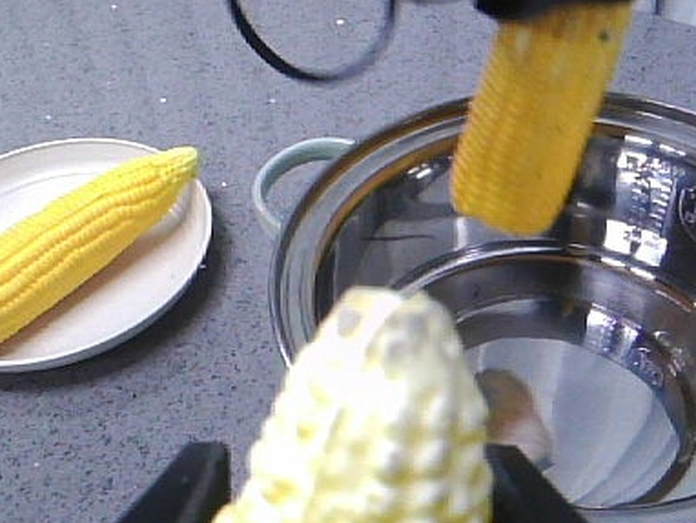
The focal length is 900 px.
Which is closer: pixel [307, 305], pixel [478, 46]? pixel [307, 305]
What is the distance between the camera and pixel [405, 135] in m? 0.424
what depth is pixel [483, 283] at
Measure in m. 0.460
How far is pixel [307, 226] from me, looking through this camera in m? 0.376
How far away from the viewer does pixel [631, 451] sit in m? 0.407
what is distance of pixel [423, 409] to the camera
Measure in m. 0.089
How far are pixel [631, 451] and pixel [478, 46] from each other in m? 0.391
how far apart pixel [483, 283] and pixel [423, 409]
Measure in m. 0.377
